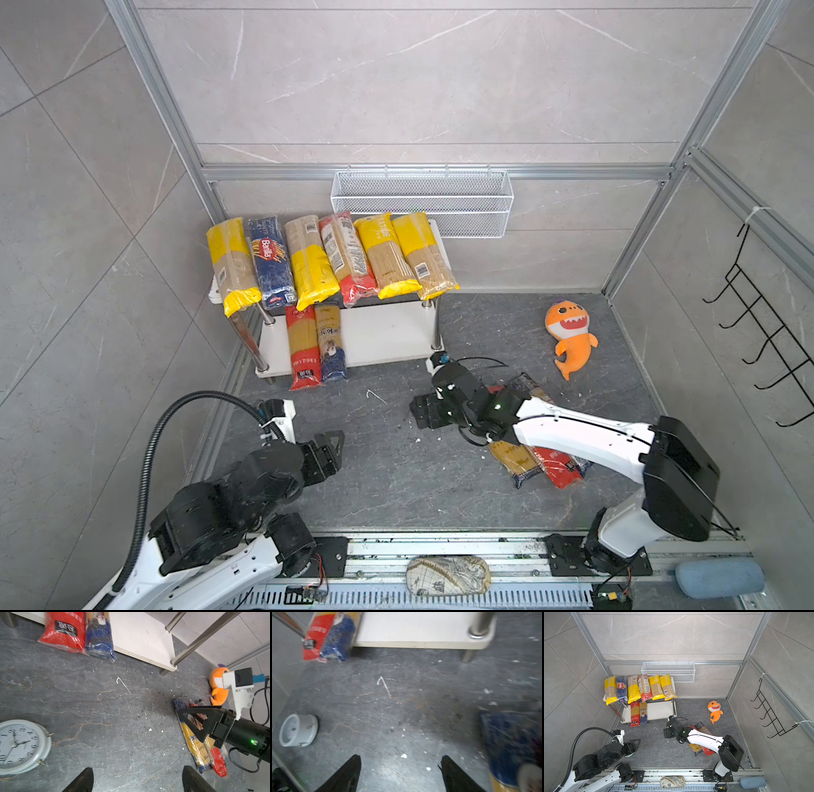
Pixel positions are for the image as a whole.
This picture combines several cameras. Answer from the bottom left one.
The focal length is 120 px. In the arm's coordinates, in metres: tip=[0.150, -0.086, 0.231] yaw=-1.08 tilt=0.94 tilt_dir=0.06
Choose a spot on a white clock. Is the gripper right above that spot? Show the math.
White clock: pixel (12, 746)
Where the gripper would land: (90, 762)
Error right in the picture: about -0.130 m
Error up in the picture: about 0.029 m
Picture right, in the arm's axes = (cos(yaw), sin(yaw)) = (cos(-1.08), sin(-1.08)) = (0.471, -0.882)
Picture up, in the arm's axes = (-sin(yaw), cos(yaw)) = (0.882, 0.471)
Move = error right * picture right + error up * picture up = -0.130 * (0.471, -0.882) + 0.029 * (0.882, 0.471) = (-0.036, 0.128) m
Target = tip + move = (0.150, -0.086) + (-0.036, 0.128) = (0.114, 0.042) m
Distance to move = sqrt((-0.036)^2 + 0.128^2) = 0.133 m
Lined up (within 0.02 m)? 0.133 >= 0.02, so no
